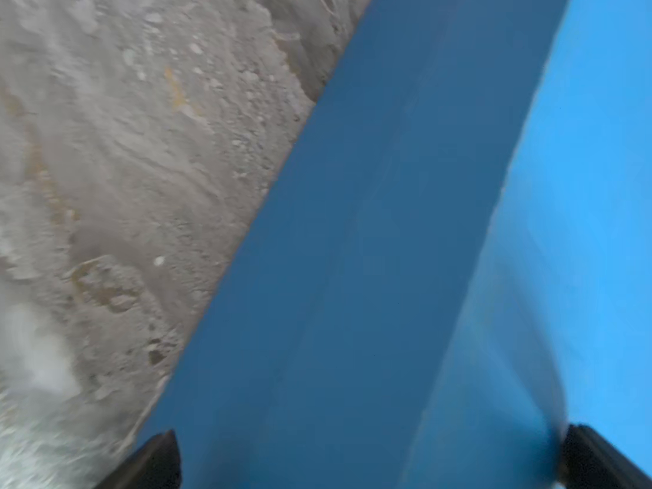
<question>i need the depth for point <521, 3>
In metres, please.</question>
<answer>From the viewpoint of this photo, point <521, 3> is 0.097 metres away.</answer>
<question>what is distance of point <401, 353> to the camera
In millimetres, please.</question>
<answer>Point <401, 353> is at a depth of 78 millimetres.</answer>
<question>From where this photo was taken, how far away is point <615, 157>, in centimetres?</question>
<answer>Looking through the camera, point <615, 157> is about 10.2 centimetres away.</answer>
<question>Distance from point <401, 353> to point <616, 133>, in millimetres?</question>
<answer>The straight-line distance between point <616, 133> and point <401, 353> is 87 millimetres.</answer>
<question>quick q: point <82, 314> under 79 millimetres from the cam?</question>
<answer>no</answer>
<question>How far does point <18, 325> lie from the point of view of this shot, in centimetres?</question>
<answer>Measured from the camera, point <18, 325> is 13.5 centimetres away.</answer>
